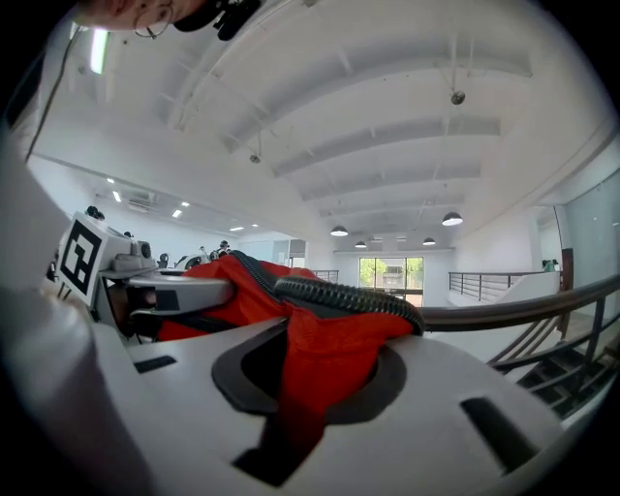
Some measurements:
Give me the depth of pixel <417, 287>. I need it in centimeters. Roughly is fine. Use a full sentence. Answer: The distance from the camera to pixel <417, 287> is 635 cm.
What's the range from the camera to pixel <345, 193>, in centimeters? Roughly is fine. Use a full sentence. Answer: Pixel <345, 193> is at a depth of 450 cm.
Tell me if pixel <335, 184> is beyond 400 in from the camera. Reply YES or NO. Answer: NO.
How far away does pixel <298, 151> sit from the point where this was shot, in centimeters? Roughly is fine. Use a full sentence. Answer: The z-distance from the camera to pixel <298, 151> is 321 cm.
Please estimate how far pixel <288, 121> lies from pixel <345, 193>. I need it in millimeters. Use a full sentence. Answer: The distance of pixel <288, 121> from pixel <345, 193> is about 2767 mm.
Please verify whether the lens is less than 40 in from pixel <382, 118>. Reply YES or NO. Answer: NO.
